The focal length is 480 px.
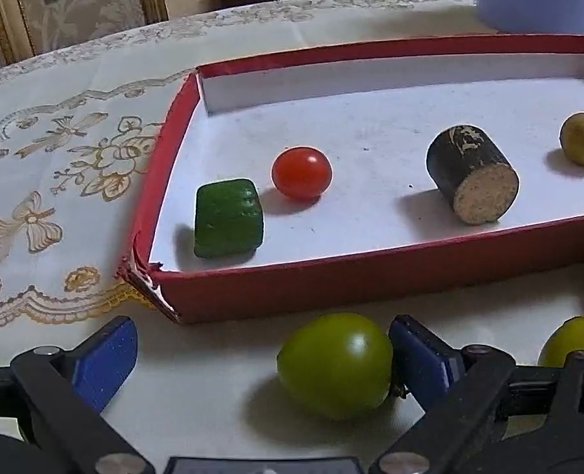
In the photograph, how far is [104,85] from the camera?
41.2 centimetres

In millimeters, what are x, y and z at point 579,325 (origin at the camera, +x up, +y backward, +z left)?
(-28, -130, -89)

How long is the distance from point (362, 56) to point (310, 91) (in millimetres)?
43

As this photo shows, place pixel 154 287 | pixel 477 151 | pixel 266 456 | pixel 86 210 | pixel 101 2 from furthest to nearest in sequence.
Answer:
1. pixel 101 2
2. pixel 86 210
3. pixel 477 151
4. pixel 154 287
5. pixel 266 456

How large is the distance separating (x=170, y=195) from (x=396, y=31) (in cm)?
32.5

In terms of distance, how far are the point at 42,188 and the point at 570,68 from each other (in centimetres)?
39.0

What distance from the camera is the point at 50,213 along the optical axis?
254 mm

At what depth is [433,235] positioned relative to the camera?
0.21 meters

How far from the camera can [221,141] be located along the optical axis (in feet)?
0.95

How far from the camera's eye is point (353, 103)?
1.017ft

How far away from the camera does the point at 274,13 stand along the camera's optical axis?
53.2cm

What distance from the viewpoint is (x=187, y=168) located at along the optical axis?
252mm

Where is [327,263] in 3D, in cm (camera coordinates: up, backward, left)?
(-0.9, -15.9, -1.2)

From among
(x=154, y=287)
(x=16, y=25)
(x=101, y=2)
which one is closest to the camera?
(x=154, y=287)

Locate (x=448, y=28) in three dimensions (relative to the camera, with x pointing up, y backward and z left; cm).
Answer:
(20.7, -43.7, -16.0)

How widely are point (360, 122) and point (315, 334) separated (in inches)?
7.46

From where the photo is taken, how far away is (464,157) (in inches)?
7.74

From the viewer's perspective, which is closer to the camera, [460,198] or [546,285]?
[546,285]

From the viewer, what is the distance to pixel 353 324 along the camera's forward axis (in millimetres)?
132

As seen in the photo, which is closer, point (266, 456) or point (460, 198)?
point (266, 456)

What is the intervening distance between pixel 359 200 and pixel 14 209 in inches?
8.05

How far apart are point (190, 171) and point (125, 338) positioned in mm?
140

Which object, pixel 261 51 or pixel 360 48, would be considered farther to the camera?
pixel 261 51
